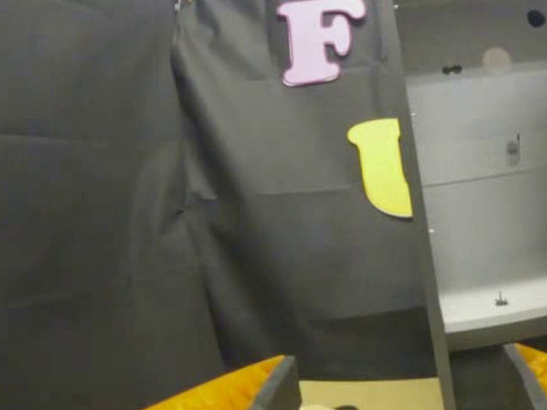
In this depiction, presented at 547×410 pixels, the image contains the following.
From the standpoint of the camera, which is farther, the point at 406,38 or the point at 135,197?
the point at 135,197

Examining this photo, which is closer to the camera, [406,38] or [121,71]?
[406,38]

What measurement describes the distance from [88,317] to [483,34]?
3.566ft

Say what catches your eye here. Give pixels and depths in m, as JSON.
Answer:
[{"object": "tall grey cabinet", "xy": [467, 156], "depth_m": 0.682}, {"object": "light shelf", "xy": [539, 288], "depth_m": 0.494}]

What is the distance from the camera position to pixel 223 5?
4.290ft

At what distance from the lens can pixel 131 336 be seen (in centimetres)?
98.1

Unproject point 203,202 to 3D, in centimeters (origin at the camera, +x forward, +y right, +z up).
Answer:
(124.4, -20.9, 0.4)

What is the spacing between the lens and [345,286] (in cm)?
112.3

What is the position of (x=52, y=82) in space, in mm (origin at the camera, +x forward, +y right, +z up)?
(892, -561, 296)

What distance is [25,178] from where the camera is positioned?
817 millimetres

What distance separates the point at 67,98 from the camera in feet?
3.065

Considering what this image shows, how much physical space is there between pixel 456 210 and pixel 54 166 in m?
0.867

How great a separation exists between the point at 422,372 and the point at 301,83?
1.033 meters

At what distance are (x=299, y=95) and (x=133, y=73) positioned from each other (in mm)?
509

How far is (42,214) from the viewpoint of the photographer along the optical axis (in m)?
0.849

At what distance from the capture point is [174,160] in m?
1.236

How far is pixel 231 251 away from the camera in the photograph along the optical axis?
47.92 inches
